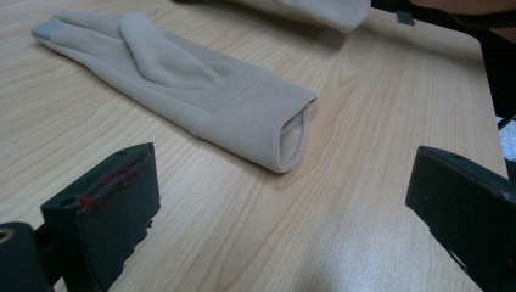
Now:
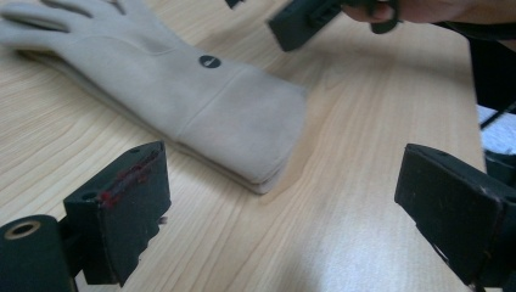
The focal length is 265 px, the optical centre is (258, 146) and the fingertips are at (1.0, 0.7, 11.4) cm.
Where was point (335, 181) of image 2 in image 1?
[351, 169]
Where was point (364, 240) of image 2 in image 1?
[383, 226]
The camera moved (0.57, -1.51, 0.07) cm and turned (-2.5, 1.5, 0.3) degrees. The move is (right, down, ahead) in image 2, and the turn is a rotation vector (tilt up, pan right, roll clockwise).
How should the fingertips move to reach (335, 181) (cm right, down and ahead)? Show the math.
In image 1: (351, 169)
Lens distortion: small
With the camera's turn undone = (351, 169) rotated by (2.5, -1.5, -0.3) degrees = (343, 157)
Parallax in y = 157 - 181 = -24 px
Pixels from centre = 157 - 146 = 11 px
Depth = (focal length * move down - pixels from centre * move ahead) / parallax = (265 * (-1.51) - 11 * 0.07) / (-24) = (-400.15 - 0.77) / (-24) = -400.92 / (-24) = 16.7 cm
Right of the camera = (x - centre x) * depth / focal length = (335 - 258) * 16.7 / 265 = 4.9 cm
Down from the camera = (y - centre y) * depth / focal length = (181 - 146) * 16.7 / 265 = 2.2 cm
Offset = (right, down, depth) - fingertips = (4.9, 2.2, 16.7) - (1.0, 0.7, 11.4) = (3.9, 1.5, 5.3) cm
Between the fingers? no
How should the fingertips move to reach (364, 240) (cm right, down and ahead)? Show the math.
In image 1: (383, 226)
Lens distortion: small
With the camera's turn undone = (383, 226) rotated by (2.5, -1.5, -0.3) degrees = (374, 212)
Parallax in y = 212 - 240 = -28 px
Pixels from centre = 212 - 146 = 66 px
Depth = (focal length * move down - pixels from centre * move ahead) / parallax = (265 * (-1.51) - 66 * 0.07) / (-28) = (-400.15 - 4.62) / (-28) = -404.77 / (-28) = 14.5 cm
Right of the camera = (x - centre x) * depth / focal length = (364 - 258) * 14.5 / 265 = 5.8 cm
Down from the camera = (y - centre y) * depth / focal length = (240 - 146) * 14.5 / 265 = 5.1 cm
Offset = (right, down, depth) - fingertips = (5.8, 5.1, 14.5) - (1.0, 0.7, 11.4) = (4.8, 4.4, 3.1) cm
Between the fingers? no
